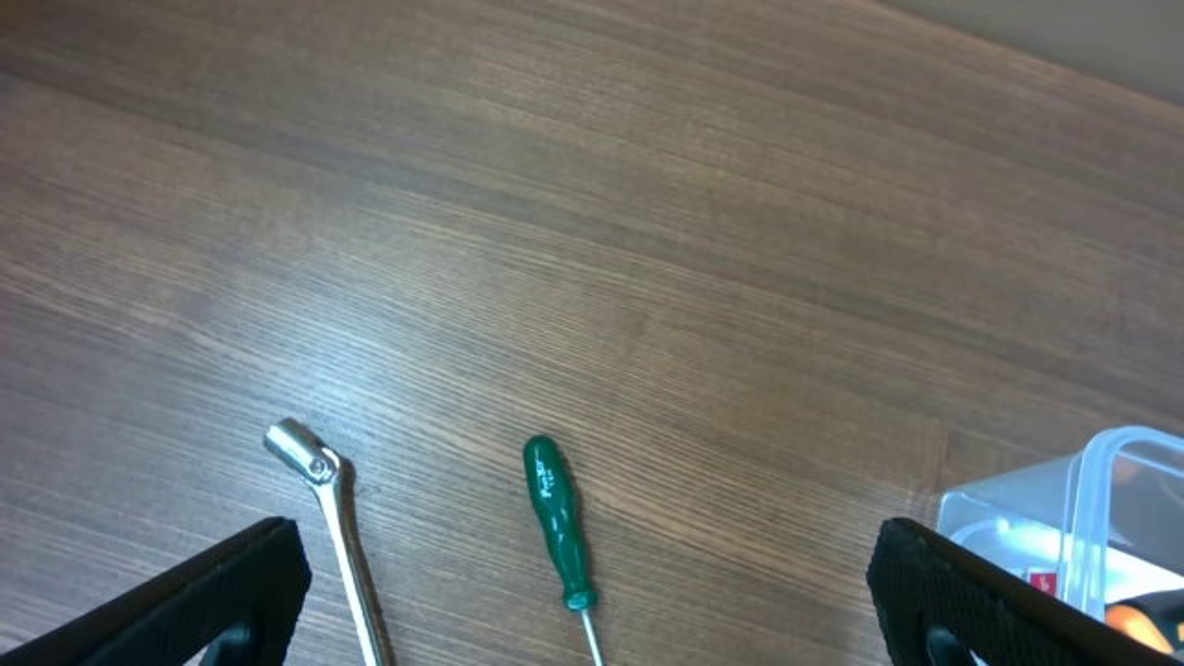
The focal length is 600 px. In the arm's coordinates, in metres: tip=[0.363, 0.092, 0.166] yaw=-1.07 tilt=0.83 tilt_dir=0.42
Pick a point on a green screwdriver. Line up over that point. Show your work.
Green screwdriver: at (552, 491)
Spot straight below the gripper: (554, 559)
Gap right in the picture: about -0.002 m
Gap up in the picture: about 0.027 m
Picture right, in the arm's axes = (cos(yaw), sin(yaw)) = (cos(-1.07), sin(-1.07)) = (0.480, -0.877)
Picture up, in the arm's axes = (-sin(yaw), cos(yaw)) = (0.877, 0.480)
Move = gap right * picture right + gap up * picture up = -0.002 * (0.480, -0.877) + 0.027 * (0.877, 0.480) = (0.023, 0.015) m
Target = tip + move = (0.363, 0.092) + (0.023, 0.015) = (0.386, 0.107) m
Distance to move = sqrt(0.023^2 + 0.015^2) = 0.027 m
Lined up already (within 0.02 m)? 0.027 >= 0.02, so no
